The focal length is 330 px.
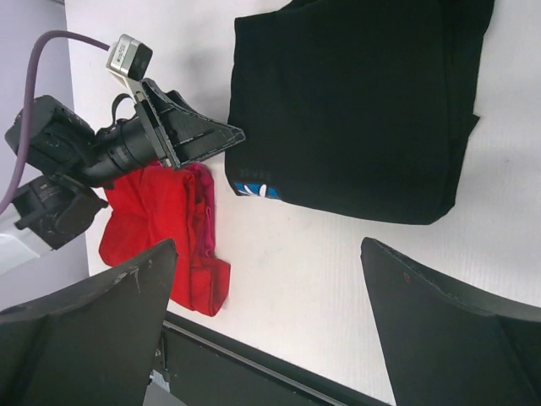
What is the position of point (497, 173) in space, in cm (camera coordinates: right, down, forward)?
(18.6, -2.8, 26.9)

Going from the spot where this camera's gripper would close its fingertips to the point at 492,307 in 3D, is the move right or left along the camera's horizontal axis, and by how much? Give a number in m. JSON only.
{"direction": "right", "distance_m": 0.052}

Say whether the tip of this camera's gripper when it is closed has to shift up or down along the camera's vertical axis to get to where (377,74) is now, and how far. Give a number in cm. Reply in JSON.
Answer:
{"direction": "up", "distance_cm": 13.3}

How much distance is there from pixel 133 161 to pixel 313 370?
334 mm

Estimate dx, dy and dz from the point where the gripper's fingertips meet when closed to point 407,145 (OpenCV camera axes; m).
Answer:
(0.118, -0.070, 0.131)

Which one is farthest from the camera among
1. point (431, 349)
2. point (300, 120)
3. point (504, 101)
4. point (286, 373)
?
point (286, 373)

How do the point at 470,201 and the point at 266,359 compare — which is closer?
the point at 470,201

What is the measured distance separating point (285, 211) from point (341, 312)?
0.136 m

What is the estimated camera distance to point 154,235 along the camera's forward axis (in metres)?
0.512

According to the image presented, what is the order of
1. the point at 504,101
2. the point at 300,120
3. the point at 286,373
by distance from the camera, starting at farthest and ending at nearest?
1. the point at 286,373
2. the point at 300,120
3. the point at 504,101

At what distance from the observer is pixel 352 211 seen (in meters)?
0.321

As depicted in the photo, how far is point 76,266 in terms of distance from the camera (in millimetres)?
870

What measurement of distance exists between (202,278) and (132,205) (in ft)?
0.627

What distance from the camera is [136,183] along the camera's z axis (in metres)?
0.538

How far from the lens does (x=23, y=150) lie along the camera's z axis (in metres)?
0.323

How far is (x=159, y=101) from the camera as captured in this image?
0.348 meters

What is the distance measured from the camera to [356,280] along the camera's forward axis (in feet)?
1.181

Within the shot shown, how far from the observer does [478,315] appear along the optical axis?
2.69 inches

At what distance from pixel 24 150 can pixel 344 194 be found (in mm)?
318

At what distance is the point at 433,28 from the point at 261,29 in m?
0.186

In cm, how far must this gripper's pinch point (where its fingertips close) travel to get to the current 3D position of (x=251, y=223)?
30.2

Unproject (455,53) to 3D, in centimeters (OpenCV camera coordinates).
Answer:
(14.6, -12.3, 26.0)

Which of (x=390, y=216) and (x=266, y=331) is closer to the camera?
(x=390, y=216)

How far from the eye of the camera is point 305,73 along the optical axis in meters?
0.333

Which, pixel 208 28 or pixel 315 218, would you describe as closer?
pixel 315 218

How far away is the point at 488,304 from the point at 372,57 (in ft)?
0.856

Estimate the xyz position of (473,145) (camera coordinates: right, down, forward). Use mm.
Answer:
(172, -53, 277)
